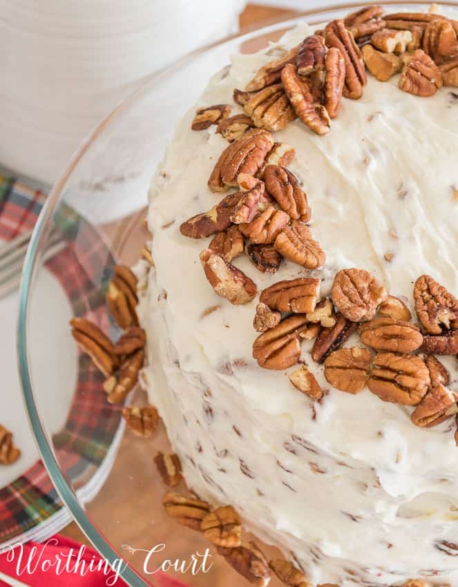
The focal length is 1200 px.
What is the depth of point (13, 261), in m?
0.59
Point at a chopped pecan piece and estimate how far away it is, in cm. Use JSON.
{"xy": [349, 58], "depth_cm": 45.4}
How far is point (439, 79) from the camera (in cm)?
45.3
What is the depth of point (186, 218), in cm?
44.4
